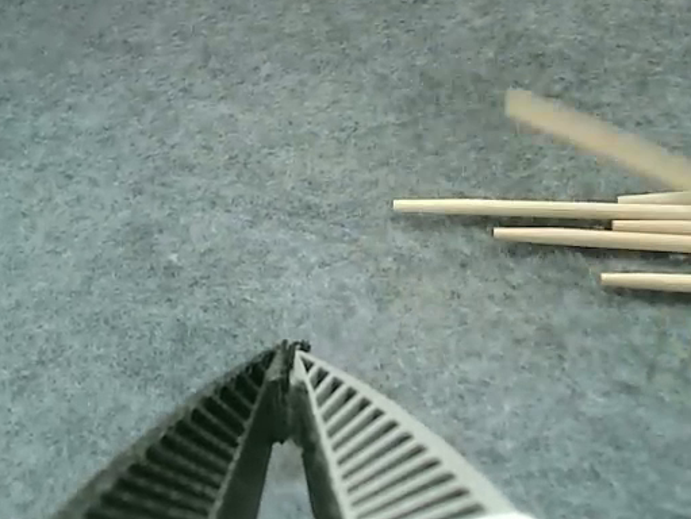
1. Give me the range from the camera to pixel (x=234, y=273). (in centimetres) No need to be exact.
About 22 cm.
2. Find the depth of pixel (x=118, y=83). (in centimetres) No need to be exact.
About 28 cm.
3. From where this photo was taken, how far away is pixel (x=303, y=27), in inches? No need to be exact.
About 12 in.
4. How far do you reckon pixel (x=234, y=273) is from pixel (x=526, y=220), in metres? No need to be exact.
About 0.11 m.
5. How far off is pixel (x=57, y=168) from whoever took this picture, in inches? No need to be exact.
About 10 in.
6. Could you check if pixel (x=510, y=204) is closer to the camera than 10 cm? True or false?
False.
